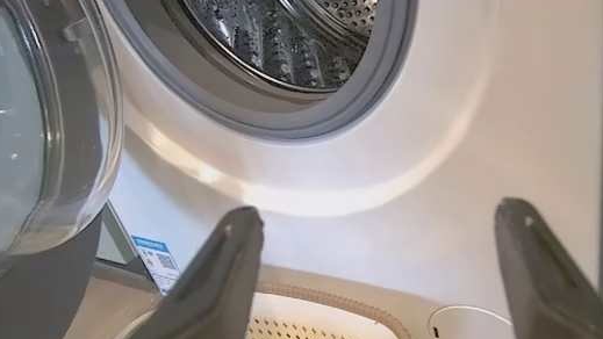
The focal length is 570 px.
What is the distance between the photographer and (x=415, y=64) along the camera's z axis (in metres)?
0.43

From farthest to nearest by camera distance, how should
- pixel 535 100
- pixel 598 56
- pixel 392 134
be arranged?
pixel 392 134 → pixel 535 100 → pixel 598 56

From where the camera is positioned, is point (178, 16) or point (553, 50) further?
point (178, 16)

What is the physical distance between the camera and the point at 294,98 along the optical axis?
0.56m

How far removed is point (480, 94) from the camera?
40.1 cm

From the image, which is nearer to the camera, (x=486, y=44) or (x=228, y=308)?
(x=228, y=308)

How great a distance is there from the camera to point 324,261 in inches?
24.33

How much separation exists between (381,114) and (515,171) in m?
0.12

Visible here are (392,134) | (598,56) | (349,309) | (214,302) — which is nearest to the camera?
(214,302)

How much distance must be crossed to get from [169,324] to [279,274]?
0.60 meters

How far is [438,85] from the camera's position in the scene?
43.5 cm

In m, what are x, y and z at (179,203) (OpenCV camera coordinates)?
(-0.141, 0.040, 0.697)

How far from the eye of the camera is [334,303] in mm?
595

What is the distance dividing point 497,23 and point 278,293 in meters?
0.39

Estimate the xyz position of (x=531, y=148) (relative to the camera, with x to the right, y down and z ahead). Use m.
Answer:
(0.169, -0.016, 0.401)

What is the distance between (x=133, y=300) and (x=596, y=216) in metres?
0.74

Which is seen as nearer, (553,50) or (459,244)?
(553,50)

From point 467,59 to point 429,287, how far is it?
245 millimetres

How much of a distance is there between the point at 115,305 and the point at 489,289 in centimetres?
64.1

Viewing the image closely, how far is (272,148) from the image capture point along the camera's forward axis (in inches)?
22.80

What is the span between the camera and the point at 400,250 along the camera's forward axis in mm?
543

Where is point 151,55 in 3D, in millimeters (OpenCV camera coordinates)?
(-147, -114, 585)

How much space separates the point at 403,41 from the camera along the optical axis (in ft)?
1.41
